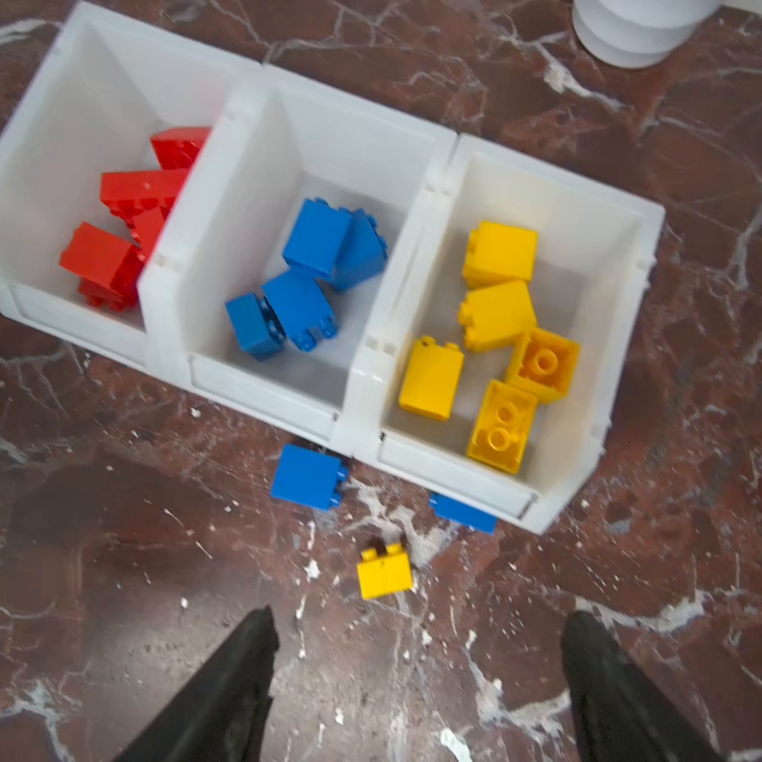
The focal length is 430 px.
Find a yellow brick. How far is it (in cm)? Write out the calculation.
Position in the image: (494, 310)
Edge pixels: (488, 286), (503, 345)
Apparent size = sqrt((503 - 488)**2 + (345 - 286)**2) = 61 px
Actual size ~ 3.7 cm
Distance from the camera = focal length * actual size / apparent size = 430 * 3.7 / 61 = 26.1 cm
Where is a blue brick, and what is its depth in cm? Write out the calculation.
Position in the image: (447, 506)
Edge pixels: (429, 501), (495, 525)
Apparent size = sqrt((495 - 429)**2 + (525 - 501)**2) = 70 px
Actual size ~ 4.3 cm
Distance from the camera = focal length * actual size / apparent size = 430 * 4.3 / 70 = 26.4 cm
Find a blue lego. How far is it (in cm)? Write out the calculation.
Position in the image: (308, 477)
Edge pixels: (277, 469), (337, 486)
Apparent size = sqrt((337 - 277)**2 + (486 - 469)**2) = 62 px
Actual size ~ 4.0 cm
Distance from the camera = focal length * actual size / apparent size = 430 * 4.0 / 62 = 27.7 cm
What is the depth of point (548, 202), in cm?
25.3
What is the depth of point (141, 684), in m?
0.27
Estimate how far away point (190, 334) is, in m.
0.25
